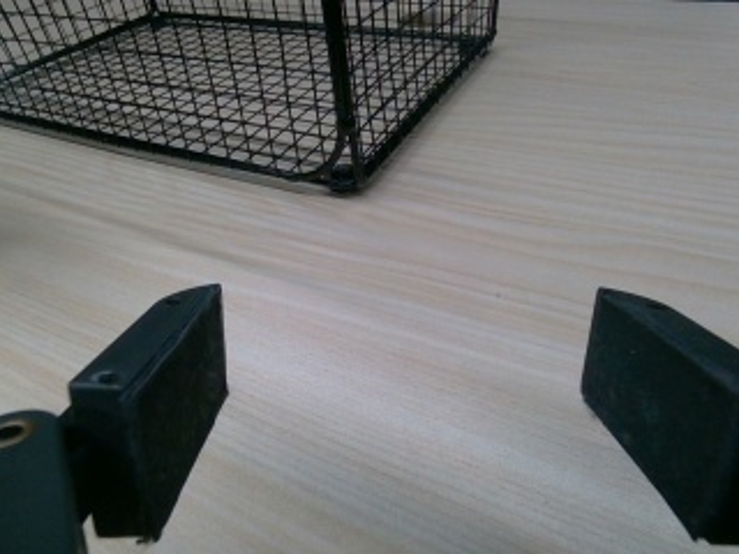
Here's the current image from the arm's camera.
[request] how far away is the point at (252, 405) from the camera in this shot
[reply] Estimated at 150 millimetres.
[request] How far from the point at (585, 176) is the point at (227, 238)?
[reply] Best guess: 165 millimetres.
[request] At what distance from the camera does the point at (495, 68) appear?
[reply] Close to 336 millimetres.
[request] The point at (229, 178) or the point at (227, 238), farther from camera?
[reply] It's the point at (229, 178).
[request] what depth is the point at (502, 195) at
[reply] About 227 millimetres from the camera.
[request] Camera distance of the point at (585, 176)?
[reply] I'd say 235 millimetres.
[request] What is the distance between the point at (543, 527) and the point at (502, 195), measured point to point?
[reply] The distance is about 144 millimetres.
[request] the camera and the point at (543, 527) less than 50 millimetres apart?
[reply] Nope.
